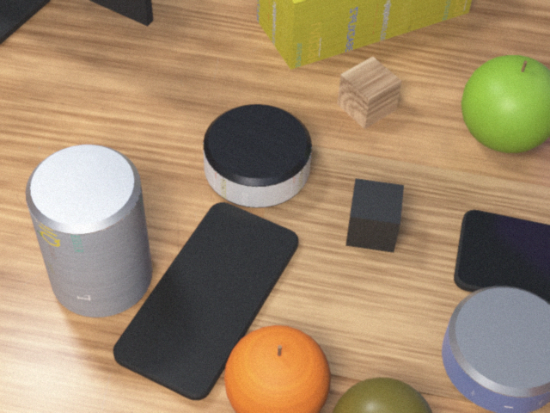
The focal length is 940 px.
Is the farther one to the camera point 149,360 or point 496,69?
point 496,69

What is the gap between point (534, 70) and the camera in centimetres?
73.5

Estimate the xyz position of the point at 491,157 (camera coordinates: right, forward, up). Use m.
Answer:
(0.179, 0.775, 0.040)

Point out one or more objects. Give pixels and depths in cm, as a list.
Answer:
- cube (369,92): 76.6 cm
- phone (206,300): 67.1 cm

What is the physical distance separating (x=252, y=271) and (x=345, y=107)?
0.188 metres

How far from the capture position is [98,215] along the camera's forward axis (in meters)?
0.590

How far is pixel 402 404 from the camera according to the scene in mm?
566

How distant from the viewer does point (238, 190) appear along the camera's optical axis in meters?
0.715

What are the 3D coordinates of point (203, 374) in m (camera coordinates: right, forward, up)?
(-0.049, 0.636, -0.114)

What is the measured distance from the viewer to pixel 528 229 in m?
0.718

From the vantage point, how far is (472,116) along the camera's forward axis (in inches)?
29.38

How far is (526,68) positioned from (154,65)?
1.043ft

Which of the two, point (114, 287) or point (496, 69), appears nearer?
point (114, 287)

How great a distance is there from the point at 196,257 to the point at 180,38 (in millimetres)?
249

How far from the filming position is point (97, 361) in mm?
650

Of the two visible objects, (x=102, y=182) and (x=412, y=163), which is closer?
(x=102, y=182)

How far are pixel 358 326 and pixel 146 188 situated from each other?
8.02 inches

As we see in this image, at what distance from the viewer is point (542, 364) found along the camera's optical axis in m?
0.618
